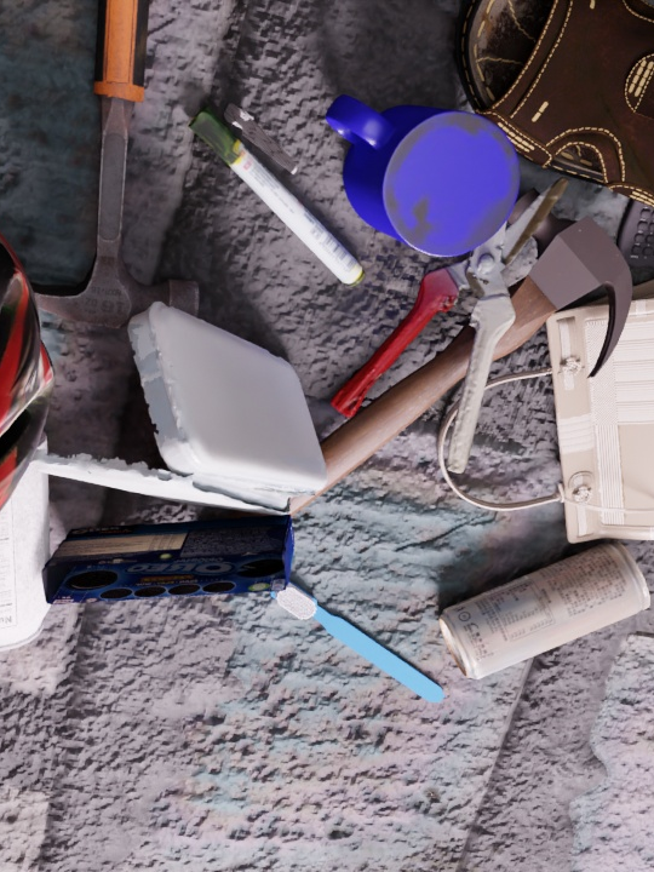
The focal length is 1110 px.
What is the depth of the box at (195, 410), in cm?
64.7
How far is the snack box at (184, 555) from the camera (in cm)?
70.1
